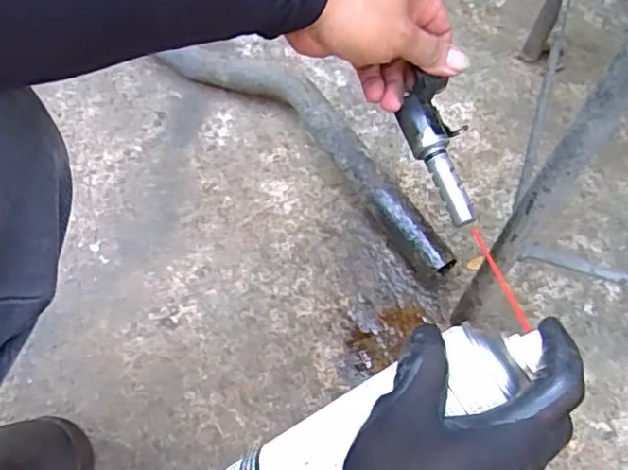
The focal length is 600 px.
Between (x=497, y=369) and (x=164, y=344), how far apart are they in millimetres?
394

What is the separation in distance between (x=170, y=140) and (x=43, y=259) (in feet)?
1.59

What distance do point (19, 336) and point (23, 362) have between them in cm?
31.9

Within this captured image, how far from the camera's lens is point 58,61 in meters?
0.28

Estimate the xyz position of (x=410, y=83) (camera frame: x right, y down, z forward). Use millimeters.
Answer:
(70, -108, 441)

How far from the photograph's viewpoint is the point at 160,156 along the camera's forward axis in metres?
0.75

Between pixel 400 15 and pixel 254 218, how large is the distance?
14.32 inches

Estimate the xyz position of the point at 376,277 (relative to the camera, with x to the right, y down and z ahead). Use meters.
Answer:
(0.071, 0.049, 0.675)

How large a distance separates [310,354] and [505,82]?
486 millimetres

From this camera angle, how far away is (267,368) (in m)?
0.61

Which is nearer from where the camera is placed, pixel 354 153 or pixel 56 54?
pixel 56 54

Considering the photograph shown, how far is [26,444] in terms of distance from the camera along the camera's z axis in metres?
0.50

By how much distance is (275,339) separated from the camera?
2.061 feet

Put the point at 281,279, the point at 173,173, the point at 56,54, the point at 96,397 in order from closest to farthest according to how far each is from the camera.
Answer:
the point at 56,54
the point at 96,397
the point at 281,279
the point at 173,173

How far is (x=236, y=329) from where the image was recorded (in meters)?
0.63

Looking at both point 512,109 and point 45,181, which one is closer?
point 45,181

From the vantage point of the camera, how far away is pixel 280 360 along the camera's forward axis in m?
0.62

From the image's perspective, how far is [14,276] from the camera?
28.9cm

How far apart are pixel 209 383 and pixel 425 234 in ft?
0.93

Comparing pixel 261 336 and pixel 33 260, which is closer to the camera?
pixel 33 260

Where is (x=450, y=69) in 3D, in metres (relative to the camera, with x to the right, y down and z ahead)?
(0.095, -0.114, 0.426)

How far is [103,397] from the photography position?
0.58 m

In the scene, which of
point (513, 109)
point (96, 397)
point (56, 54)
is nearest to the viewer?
point (56, 54)
